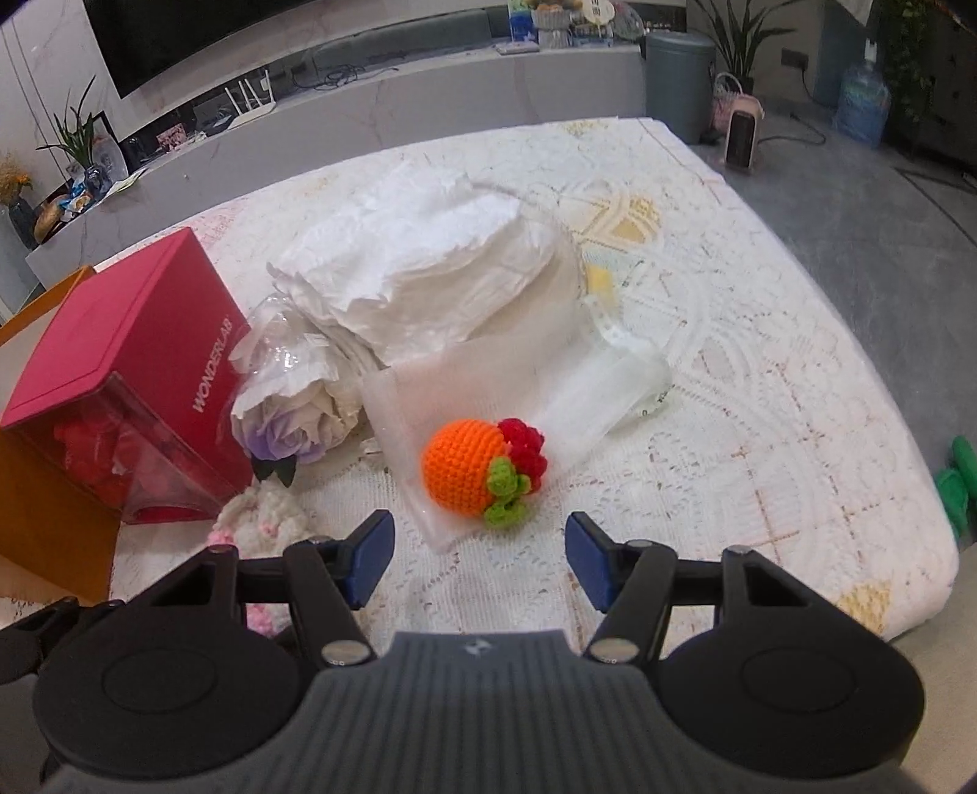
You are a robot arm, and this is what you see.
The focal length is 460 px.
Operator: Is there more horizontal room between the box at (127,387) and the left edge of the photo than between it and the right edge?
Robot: No.
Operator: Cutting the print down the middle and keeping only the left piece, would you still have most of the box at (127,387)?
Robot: Yes.
